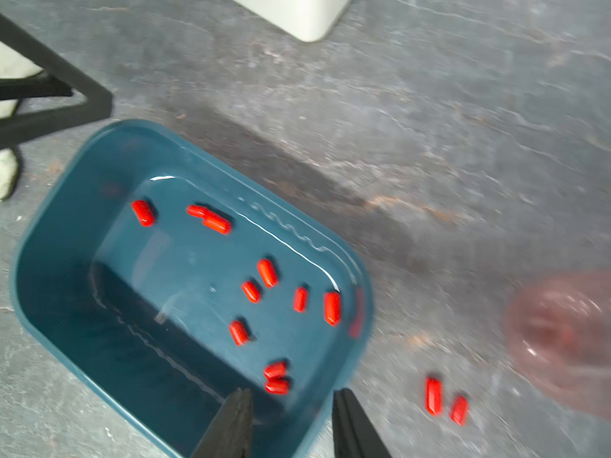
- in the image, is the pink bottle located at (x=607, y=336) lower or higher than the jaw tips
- Higher.
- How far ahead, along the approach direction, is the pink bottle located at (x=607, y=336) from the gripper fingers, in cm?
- 10.6 centimeters.
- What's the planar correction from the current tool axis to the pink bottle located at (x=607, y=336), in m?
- 0.237 meters right, 0.064 meters down.
